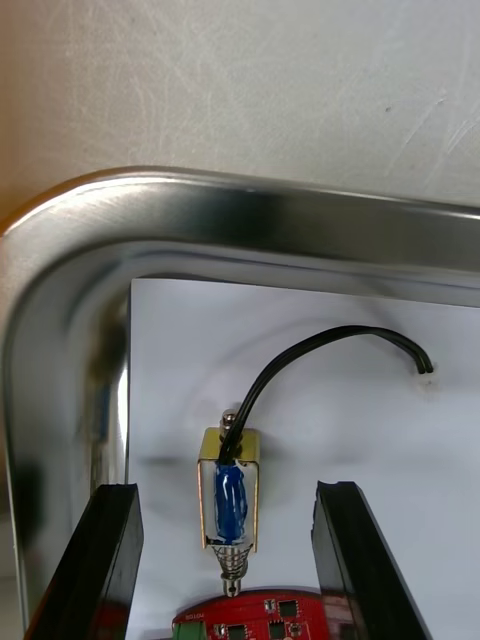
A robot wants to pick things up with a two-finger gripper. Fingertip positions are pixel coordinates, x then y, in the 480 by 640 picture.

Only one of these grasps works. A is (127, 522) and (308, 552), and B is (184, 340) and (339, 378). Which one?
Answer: A

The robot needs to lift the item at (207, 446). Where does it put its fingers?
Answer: [[155, 442], [299, 475]]

